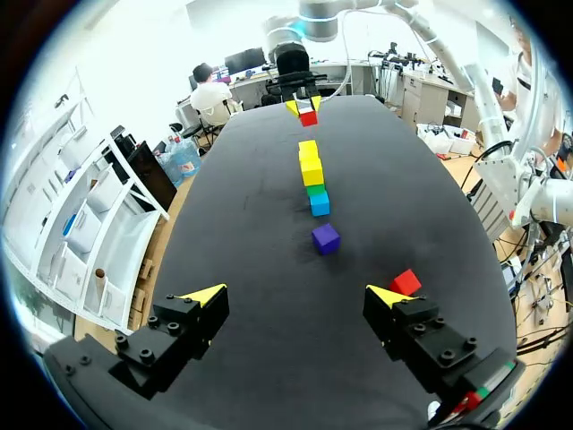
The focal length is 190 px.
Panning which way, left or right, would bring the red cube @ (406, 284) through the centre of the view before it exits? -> right
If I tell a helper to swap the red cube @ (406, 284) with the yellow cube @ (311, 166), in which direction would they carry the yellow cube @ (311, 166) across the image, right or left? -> right
